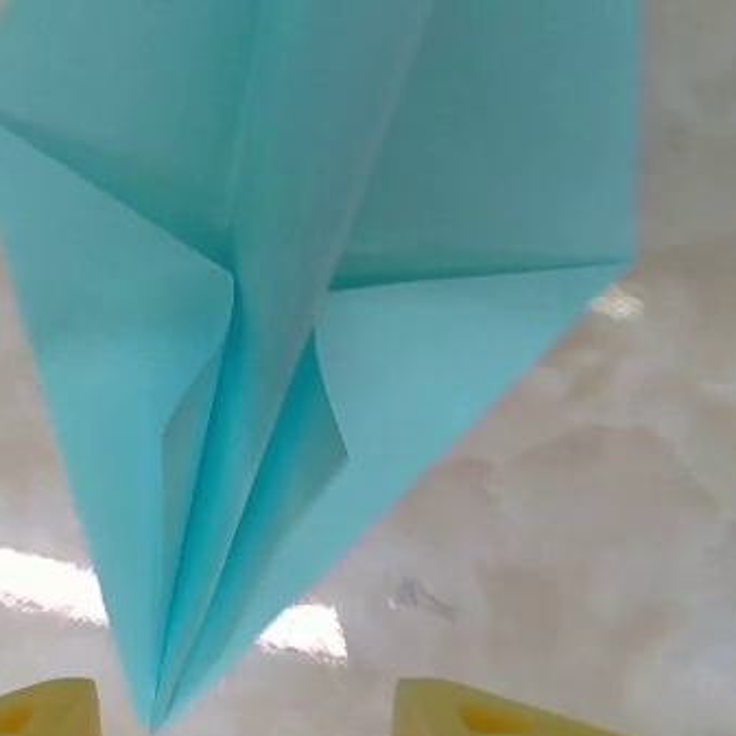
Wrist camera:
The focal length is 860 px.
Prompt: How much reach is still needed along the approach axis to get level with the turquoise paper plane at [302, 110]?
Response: 3.1 in.

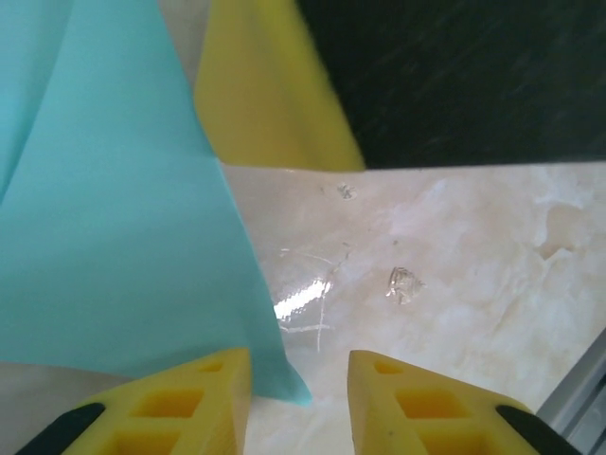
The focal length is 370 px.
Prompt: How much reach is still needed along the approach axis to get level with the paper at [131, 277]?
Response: 0.2 in.

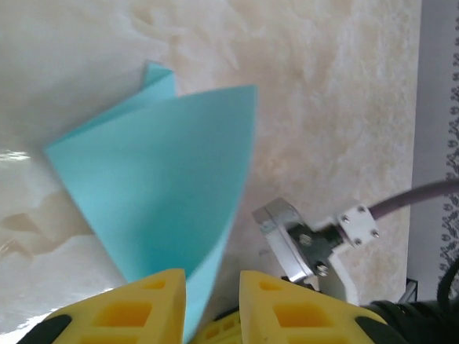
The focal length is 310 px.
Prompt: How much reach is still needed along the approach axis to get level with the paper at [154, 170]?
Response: 1.9 in.

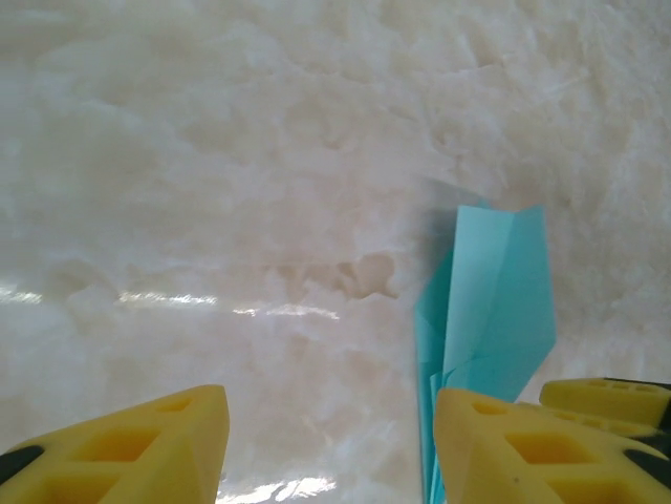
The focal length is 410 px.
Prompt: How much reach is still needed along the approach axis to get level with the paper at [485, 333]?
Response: 5.6 in.

